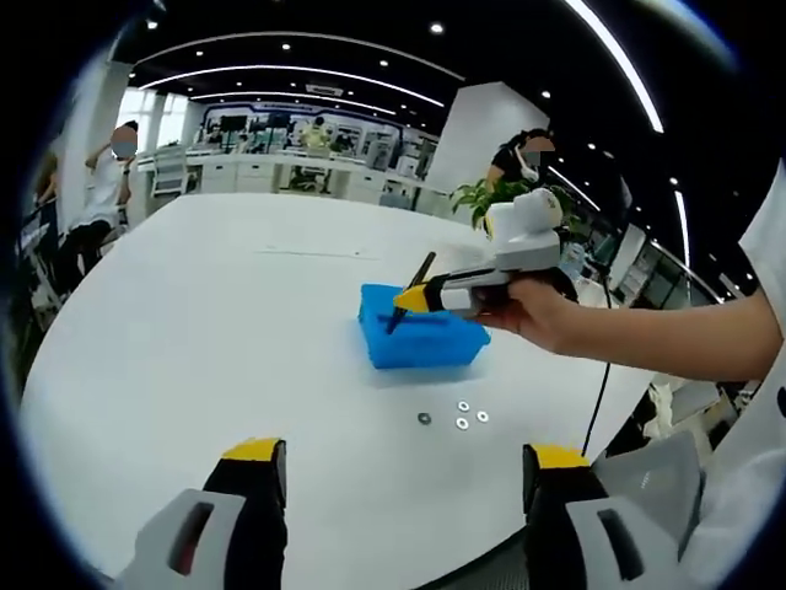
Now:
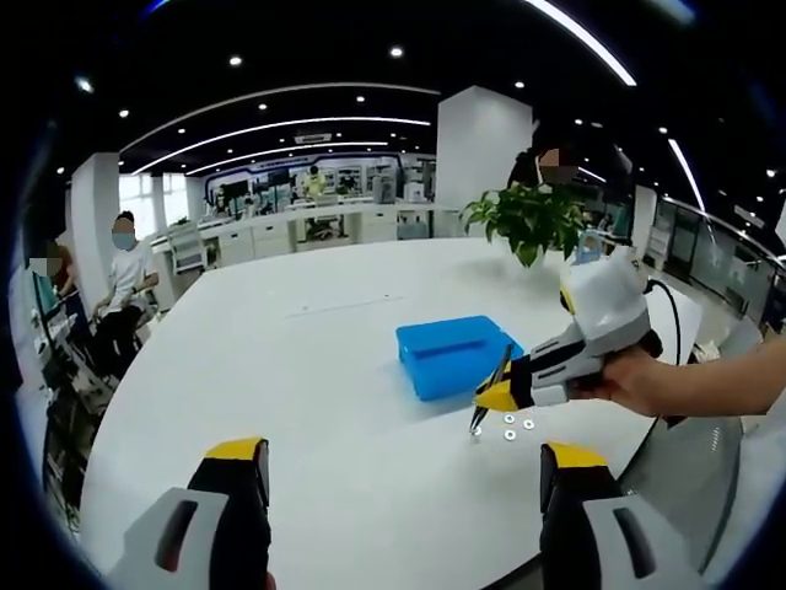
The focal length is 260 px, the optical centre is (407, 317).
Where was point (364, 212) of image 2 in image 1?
[353, 172]
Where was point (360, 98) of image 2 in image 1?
[383, 63]
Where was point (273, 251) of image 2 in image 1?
[254, 189]
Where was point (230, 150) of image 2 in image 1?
[239, 83]
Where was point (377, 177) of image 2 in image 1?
[375, 143]
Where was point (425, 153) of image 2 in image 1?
[429, 132]
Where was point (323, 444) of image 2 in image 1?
[262, 394]
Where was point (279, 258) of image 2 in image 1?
[258, 195]
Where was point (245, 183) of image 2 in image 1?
[244, 119]
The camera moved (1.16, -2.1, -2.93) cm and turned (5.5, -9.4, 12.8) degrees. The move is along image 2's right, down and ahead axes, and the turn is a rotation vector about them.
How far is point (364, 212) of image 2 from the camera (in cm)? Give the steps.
In image 1: (353, 172)
Lens distortion: too large to triangulate
Depth by eye: about 243.2 cm
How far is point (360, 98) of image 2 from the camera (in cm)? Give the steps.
In image 1: (383, 63)
Lens distortion: too large to triangulate
Depth by eye: about 276.1 cm
